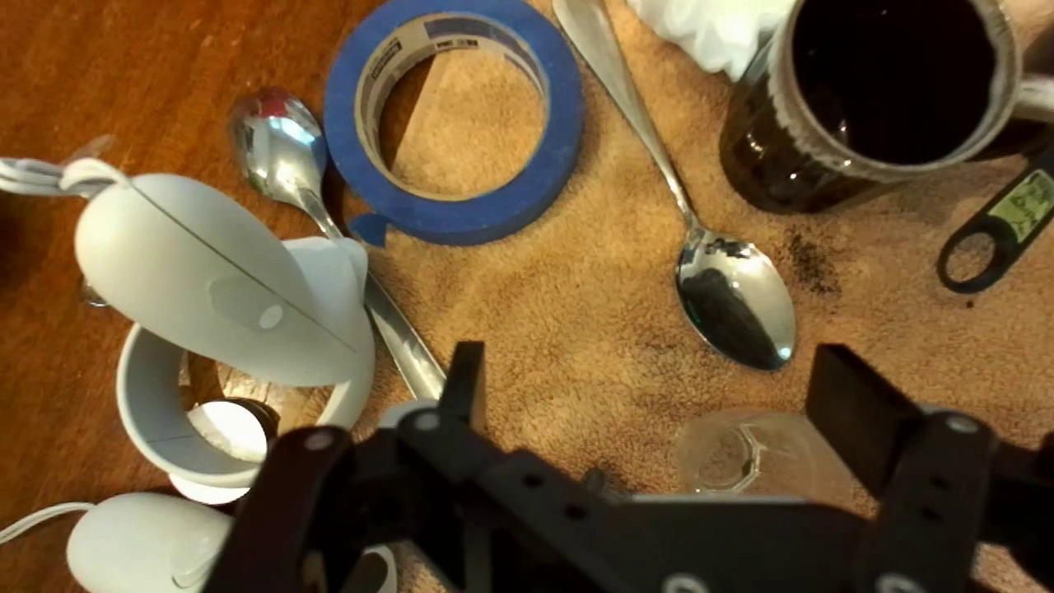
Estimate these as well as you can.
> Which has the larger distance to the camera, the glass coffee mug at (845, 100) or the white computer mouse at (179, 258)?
the glass coffee mug
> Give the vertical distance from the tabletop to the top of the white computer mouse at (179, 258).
approximately 5.0 inches
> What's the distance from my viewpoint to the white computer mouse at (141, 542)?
approximately 9.1 inches
